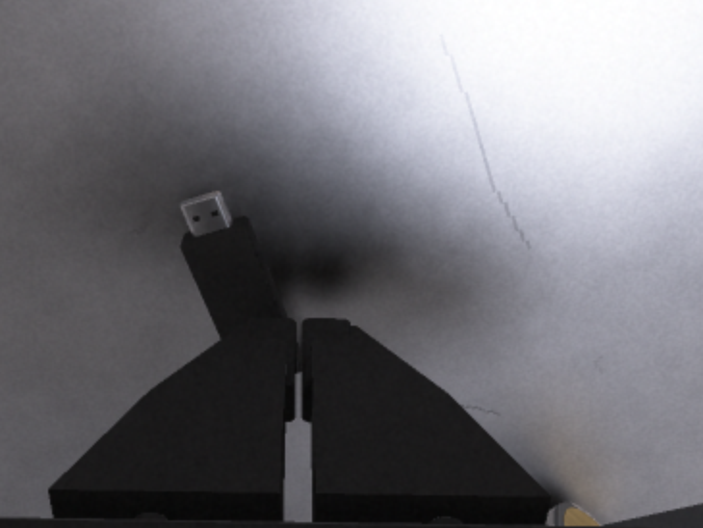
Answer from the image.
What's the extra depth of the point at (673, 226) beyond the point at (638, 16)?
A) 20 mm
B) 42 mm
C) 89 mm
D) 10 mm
A) 20 mm

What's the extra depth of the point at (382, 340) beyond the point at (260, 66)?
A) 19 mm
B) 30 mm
B) 30 mm

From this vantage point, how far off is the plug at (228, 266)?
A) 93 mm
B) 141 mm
B) 141 mm

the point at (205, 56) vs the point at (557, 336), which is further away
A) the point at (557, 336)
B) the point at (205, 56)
A) the point at (557, 336)

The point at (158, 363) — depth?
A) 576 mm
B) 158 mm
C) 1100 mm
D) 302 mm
B) 158 mm

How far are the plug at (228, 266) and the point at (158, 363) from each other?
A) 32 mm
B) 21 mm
A) 32 mm

